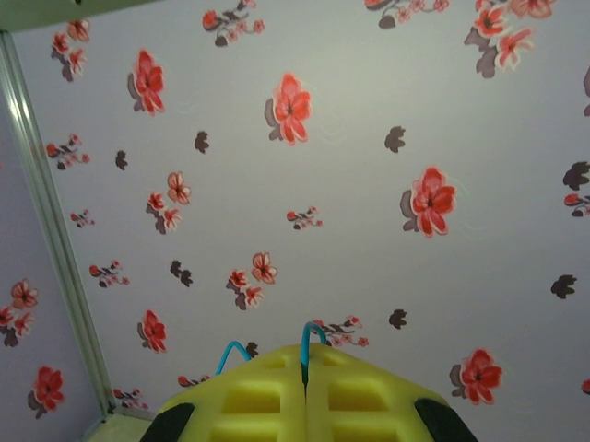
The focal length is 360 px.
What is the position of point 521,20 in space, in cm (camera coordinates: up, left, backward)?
(27.8, -30.9, -49.0)

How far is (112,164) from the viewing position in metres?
0.776

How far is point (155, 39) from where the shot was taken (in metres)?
0.664

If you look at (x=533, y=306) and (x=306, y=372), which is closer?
(x=306, y=372)

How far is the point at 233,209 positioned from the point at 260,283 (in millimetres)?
162

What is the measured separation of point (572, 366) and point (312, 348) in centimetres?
71.4

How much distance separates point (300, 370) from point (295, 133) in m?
0.589

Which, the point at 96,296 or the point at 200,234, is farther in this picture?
the point at 96,296

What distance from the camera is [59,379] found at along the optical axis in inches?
34.41

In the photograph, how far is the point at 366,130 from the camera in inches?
23.40

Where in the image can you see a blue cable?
(305, 345)

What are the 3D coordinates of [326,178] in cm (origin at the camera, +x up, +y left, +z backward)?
(7.7, -5.2, -63.9)

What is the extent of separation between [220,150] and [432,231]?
41.4 cm

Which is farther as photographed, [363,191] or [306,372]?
[363,191]

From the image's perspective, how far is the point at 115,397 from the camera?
0.993m

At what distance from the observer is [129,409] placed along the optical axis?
0.973 metres

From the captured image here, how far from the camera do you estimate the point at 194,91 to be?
670mm

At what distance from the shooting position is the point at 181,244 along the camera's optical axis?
78.1cm
